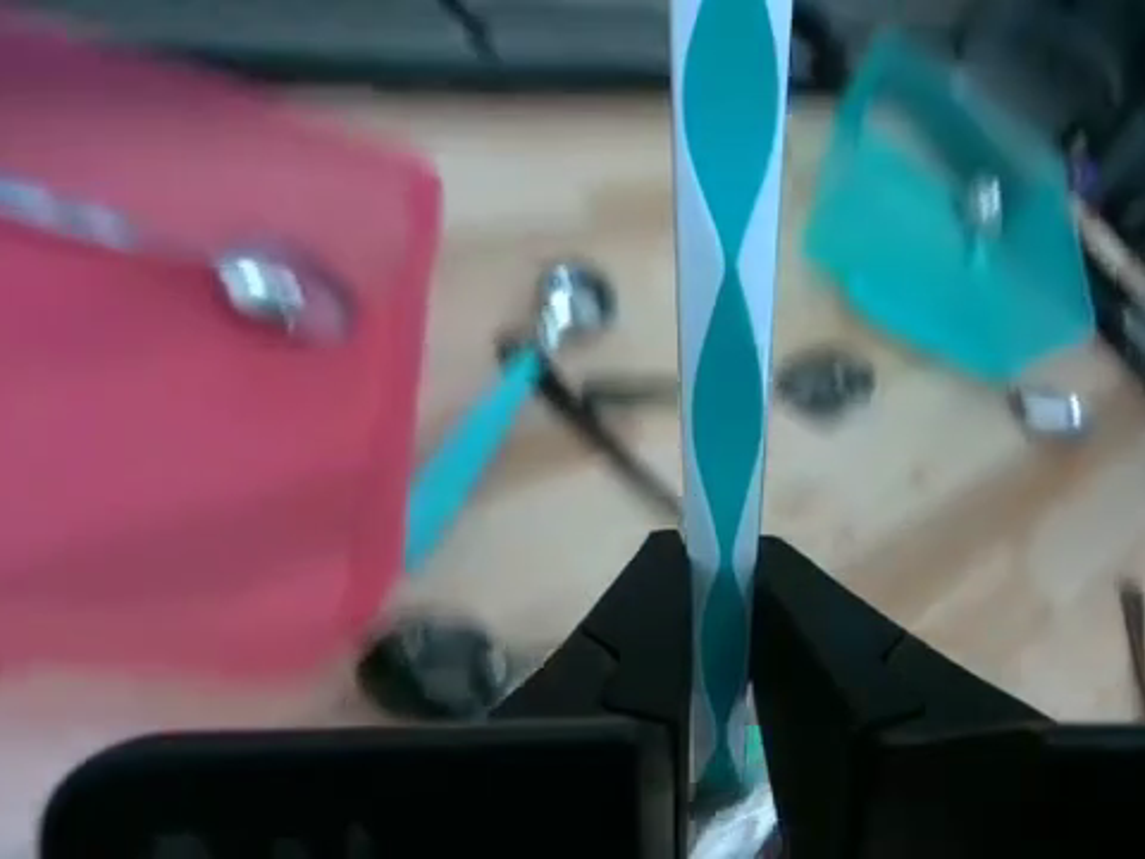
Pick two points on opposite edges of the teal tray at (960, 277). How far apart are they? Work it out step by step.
Actual size ≈ 19.8 cm
Edge pixels: (831, 142), (1091, 315)
Size in the image = sqrt((1091 - 831)^2 + (315 - 142)^2) = 312 px
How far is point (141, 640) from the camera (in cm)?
22.0
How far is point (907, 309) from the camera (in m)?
0.467
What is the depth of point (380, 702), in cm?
22.8
